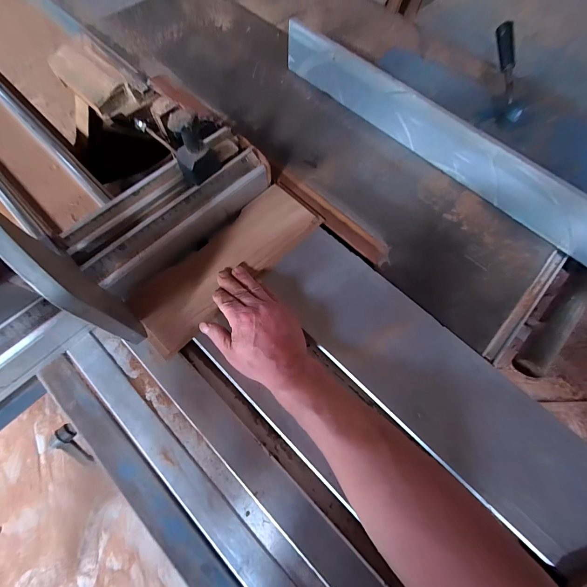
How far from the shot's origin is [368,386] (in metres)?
0.363

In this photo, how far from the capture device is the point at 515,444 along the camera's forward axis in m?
0.348

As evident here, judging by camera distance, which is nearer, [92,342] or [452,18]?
[92,342]

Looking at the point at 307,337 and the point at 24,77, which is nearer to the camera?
the point at 307,337

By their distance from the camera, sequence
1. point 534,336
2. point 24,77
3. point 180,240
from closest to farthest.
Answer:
1. point 180,240
2. point 534,336
3. point 24,77

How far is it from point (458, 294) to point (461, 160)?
0.219 m

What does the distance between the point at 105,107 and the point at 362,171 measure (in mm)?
524

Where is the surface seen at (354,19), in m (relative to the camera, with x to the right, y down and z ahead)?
(0.136, -0.608, 0.640)

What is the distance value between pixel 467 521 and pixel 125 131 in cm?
82.1

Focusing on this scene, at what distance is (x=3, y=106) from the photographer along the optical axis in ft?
2.101

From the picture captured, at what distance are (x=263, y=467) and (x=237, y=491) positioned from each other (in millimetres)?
36

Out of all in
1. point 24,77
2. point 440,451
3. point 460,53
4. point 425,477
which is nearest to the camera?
point 425,477

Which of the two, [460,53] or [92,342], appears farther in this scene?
[460,53]

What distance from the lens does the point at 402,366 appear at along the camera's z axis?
0.368m

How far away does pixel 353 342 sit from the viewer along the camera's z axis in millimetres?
379

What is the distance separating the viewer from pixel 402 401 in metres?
0.353

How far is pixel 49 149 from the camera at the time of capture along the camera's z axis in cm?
60.0

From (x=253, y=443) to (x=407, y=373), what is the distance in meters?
0.207

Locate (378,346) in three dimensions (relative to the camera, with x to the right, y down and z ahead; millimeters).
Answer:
(111, 70, 376)

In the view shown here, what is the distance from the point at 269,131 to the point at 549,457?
61.7 centimetres

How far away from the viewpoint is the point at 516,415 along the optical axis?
0.359 meters

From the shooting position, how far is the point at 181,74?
21.98 inches

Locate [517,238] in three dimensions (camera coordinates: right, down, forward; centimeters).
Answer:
(34.5, -8.5, 44.4)
